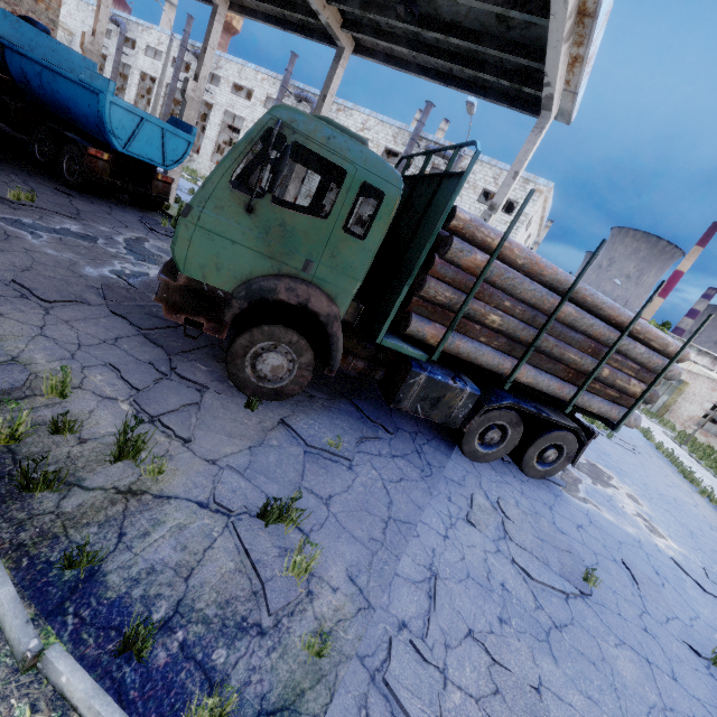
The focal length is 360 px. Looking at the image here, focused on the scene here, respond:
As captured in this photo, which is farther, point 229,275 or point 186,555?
point 229,275

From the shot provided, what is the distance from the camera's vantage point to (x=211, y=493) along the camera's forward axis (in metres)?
3.56

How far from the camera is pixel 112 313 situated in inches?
225

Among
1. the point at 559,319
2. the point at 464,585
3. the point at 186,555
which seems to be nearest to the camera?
the point at 186,555

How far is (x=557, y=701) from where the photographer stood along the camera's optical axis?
328 centimetres

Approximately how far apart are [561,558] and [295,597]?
4.43 m

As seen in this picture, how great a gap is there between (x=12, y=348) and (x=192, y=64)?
46.2 metres

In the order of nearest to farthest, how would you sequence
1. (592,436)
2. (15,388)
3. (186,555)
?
1. (186,555)
2. (15,388)
3. (592,436)

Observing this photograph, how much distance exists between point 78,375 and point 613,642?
7.07 m

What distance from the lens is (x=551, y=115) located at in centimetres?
958

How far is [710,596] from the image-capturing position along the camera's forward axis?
6512 millimetres

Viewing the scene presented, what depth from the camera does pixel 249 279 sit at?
455 centimetres

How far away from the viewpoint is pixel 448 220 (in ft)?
15.4

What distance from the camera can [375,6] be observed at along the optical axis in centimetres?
963

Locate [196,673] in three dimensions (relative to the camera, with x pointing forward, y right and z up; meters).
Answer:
(2.30, -1.04, -2.02)

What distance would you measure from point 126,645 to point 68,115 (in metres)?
15.0

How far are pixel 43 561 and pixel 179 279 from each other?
10.0 feet

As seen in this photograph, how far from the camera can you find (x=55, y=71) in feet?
33.8

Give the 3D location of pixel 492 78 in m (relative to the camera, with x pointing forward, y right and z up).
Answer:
(9.66, 3.61, 7.53)

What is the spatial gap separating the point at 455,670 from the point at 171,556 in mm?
2596

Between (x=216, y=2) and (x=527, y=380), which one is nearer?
(x=527, y=380)

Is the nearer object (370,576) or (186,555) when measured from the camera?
(186,555)

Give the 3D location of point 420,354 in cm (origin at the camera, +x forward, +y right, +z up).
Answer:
(531, 92, 6)
